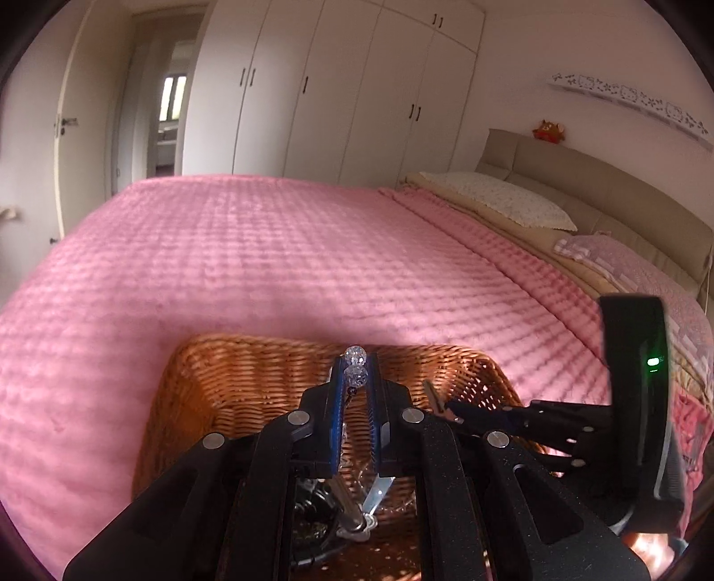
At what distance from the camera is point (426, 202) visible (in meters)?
1.14

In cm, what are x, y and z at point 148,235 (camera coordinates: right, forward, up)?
(-41.8, 42.5, 12.1)

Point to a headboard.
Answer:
(603,179)

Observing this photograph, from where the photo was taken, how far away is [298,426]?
7.2 centimetres

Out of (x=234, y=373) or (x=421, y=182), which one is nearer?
(x=234, y=373)

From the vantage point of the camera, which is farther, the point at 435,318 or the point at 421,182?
the point at 421,182

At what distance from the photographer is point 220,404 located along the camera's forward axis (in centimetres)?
20.1

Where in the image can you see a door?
[67,125]

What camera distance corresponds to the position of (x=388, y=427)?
0.249 feet

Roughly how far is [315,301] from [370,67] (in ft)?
6.38

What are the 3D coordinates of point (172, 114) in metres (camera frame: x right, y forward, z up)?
(-2.630, 2.614, 2.589)

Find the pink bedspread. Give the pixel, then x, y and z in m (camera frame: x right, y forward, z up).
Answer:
(290, 255), at (-0.118, 0.477, 0.072)

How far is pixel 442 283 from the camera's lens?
526 mm

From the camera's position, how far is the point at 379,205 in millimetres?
989

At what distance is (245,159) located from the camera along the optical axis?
155.4 cm

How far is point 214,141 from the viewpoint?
1.39 m

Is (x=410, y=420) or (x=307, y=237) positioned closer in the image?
(x=410, y=420)

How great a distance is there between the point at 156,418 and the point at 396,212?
939 mm

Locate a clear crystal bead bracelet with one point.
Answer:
(356, 368)

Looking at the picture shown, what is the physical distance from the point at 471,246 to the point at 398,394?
81.3cm

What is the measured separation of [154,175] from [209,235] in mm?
3861

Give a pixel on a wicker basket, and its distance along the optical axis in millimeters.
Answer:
[232, 380], 207 millimeters
